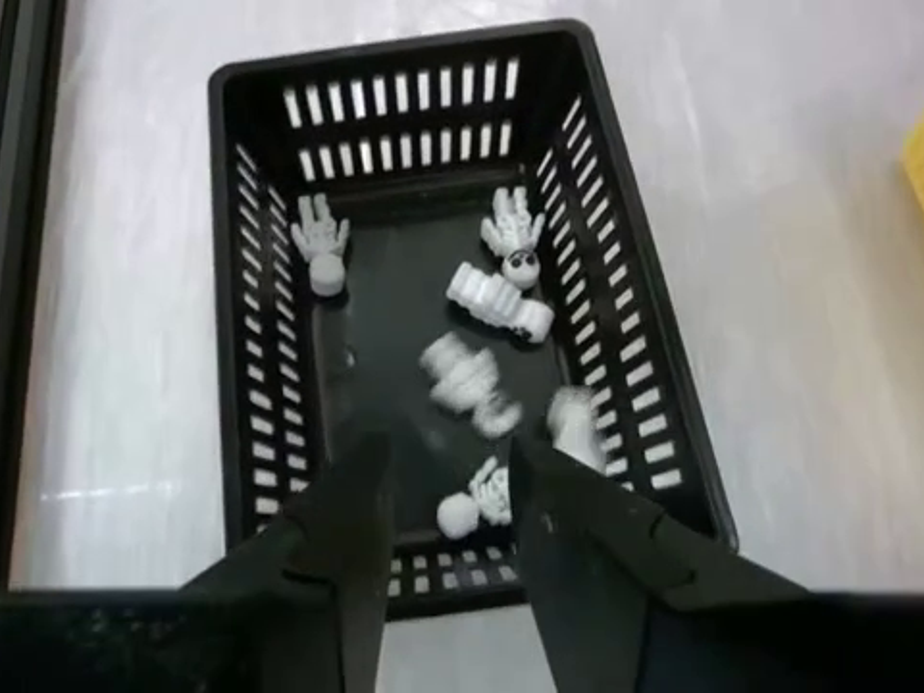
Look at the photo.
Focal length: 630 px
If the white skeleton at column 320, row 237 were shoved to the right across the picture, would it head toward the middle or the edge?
the middle

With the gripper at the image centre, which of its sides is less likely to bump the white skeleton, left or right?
right

